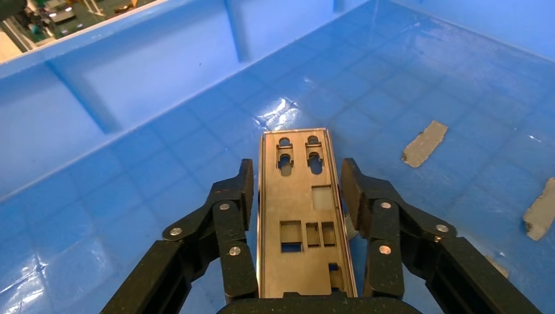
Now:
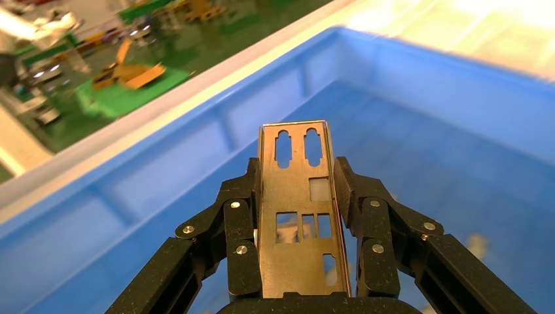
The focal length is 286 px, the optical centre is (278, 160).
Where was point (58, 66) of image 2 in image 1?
[71, 8]
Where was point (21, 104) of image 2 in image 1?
[34, 44]
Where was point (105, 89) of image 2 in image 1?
hidden
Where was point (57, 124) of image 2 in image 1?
hidden
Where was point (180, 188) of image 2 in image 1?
[170, 98]
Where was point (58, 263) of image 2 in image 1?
[11, 162]
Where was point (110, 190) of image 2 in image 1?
[78, 77]
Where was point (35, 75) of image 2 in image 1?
[48, 15]
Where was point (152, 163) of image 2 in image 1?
[134, 52]
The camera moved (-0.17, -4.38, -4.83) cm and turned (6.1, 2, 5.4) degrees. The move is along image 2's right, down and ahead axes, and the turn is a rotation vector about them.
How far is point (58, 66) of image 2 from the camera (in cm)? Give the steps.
In image 1: (71, 8)
Lens distortion: small
Corrected for the turn = (71, 8) rotated by (-6.1, -2, -5.4) degrees = (54, 61)
Parallax in y = 61 - 66 = -5 px, too small to triangulate
Depth by eye ≈ 303.2 cm
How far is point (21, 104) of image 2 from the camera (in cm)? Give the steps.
In image 1: (34, 44)
Lens distortion: small
Corrected for the turn = (34, 44) rotated by (-6.1, -2, -5.4) degrees = (16, 99)
Parallax in x = 16 - 21 = -5 px, too small to triangulate
Depth by eye ≈ 253.3 cm
